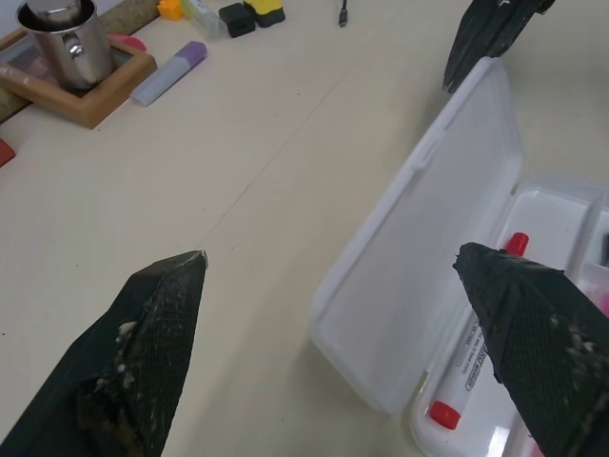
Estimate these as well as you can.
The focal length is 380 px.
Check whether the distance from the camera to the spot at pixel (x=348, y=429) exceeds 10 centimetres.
yes

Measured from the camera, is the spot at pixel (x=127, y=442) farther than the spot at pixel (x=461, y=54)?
no

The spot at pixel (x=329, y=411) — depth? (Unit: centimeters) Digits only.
20.0

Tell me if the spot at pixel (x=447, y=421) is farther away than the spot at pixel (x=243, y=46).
no

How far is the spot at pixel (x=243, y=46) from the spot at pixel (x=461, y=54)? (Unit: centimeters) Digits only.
30.6

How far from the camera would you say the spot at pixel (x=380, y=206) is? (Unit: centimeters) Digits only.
17.2

